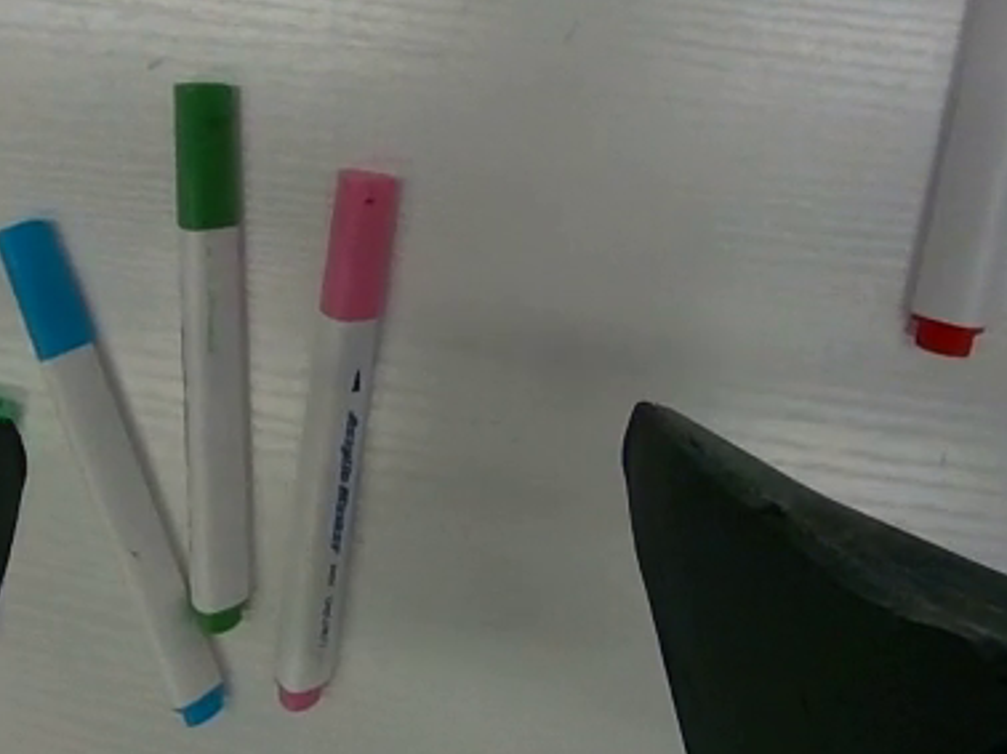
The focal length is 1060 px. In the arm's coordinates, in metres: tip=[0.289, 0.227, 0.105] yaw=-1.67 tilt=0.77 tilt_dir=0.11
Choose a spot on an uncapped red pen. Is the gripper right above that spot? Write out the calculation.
Uncapped red pen: at (997, 57)
Going straight down, the gripper lands at: (408, 347)
Offset right in the image ≈ 0.113 m
Offset up in the image ≈ 0.058 m
Image right, in the arm's axes = (cos(yaw), sin(yaw)) = (cos(-1.67), sin(-1.67)) = (-0.099, -0.995)
Image up, in the arm's axes = (-sin(yaw), cos(yaw)) = (0.995, -0.099)
Move = offset right · image right + offset up · image up = 0.113 · (-0.099, -0.995) + 0.058 · (0.995, -0.099) = (0.047, -0.118) m
New position = tip + move = (0.289, 0.227) + (0.047, -0.118) = (0.336, 0.109) m
Distance to move = √(0.047² + (-0.118)²) = 0.127 m
Lined up (within 0.02 m)? 0.127 ≥ 0.02, so no
